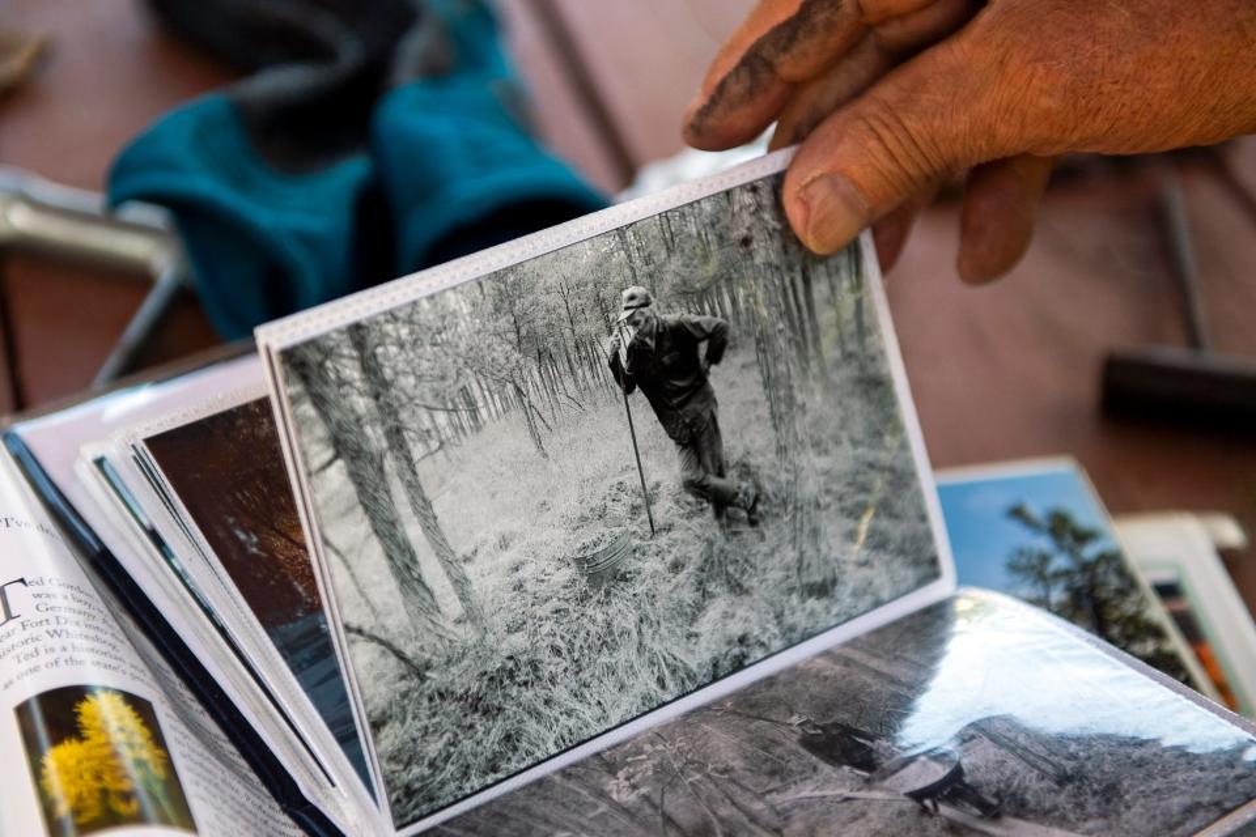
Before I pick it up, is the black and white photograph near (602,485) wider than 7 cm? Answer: Yep
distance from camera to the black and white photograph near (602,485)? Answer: Relative to the camera, the black and white photograph near (602,485) sits at a depth of 39.0 cm.
